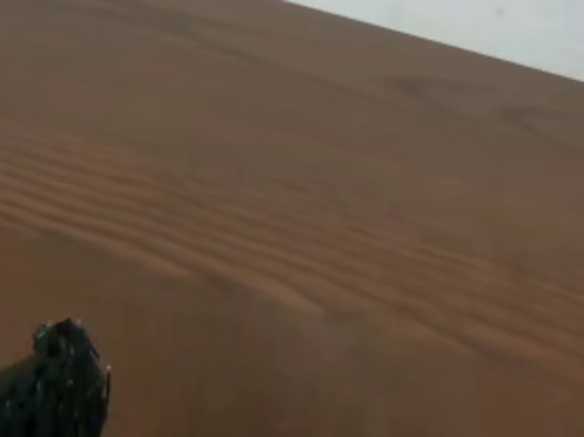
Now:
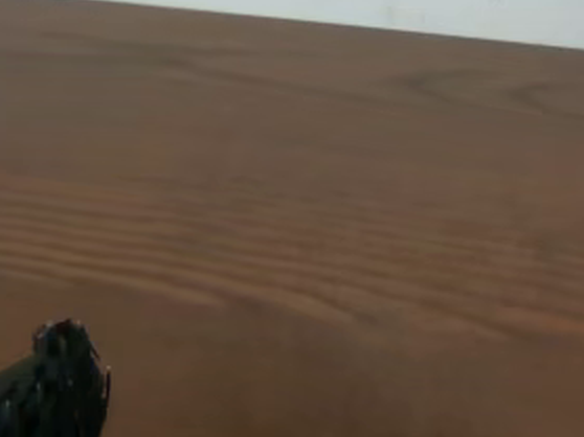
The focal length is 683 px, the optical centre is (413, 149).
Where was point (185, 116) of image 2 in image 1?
[178, 83]
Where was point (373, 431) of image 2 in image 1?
[331, 427]
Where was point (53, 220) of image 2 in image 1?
[31, 168]
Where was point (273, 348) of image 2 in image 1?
[240, 330]
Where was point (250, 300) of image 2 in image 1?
[222, 278]
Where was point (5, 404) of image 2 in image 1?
on the gripper
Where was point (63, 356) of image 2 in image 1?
on the gripper
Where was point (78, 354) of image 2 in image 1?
on the gripper
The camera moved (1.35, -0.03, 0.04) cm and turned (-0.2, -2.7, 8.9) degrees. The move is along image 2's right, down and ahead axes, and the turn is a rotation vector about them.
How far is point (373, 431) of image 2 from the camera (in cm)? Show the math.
Match in image 1: (331, 427)
Lens distortion: small
Without the rotation = (331, 427) rotated by (0.2, 2.7, -8.9) degrees = (407, 430)
Parallax in x = 407 - 373 = 34 px
Pixels from centre = 407 - 413 = -6 px
Depth = (focal length × move right - pixels from centre × move ahead) / parallax = (683 × 1.35 - (-6) × 0.04) / 34 = (922.05 - (-0.24)) / 34 = 922.29 / 34 = 27.1 cm
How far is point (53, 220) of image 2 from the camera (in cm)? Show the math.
Match in image 1: (31, 168)
Lens distortion: small
Without the rotation = (31, 168) rotated by (0.2, 2.7, -8.9) degrees = (79, 220)
Parallax in x = 79 - 53 = 26 px
Pixels from centre = 79 - 413 = -334 px
Depth = (focal length × move right - pixels from centre × move ahead) / parallax = (683 × 1.35 - (-334) × 0.04) / 26 = (922.05 - (-13.36)) / 26 = 935.41 / 26 = 36.0 cm
